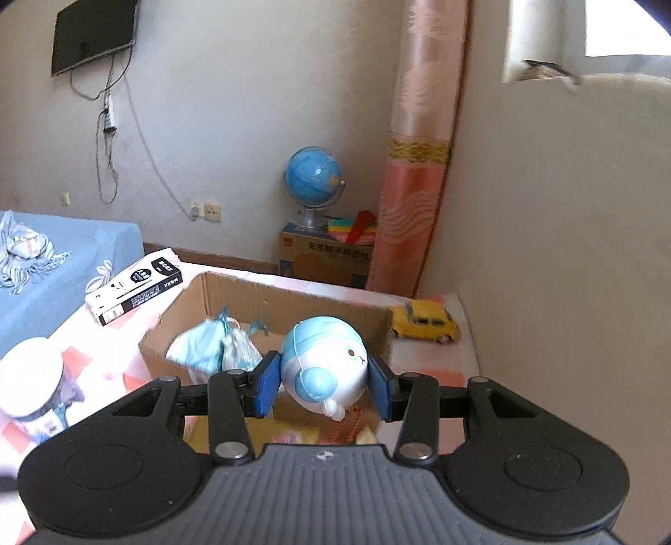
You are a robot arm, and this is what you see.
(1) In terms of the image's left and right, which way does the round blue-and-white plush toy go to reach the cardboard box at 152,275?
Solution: left
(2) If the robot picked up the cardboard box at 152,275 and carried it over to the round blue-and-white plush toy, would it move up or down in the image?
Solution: down
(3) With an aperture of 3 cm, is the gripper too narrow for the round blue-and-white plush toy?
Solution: yes
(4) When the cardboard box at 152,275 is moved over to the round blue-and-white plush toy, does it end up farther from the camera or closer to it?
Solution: closer
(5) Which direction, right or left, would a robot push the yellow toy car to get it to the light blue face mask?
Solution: left
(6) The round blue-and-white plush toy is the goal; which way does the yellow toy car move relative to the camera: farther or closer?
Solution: closer
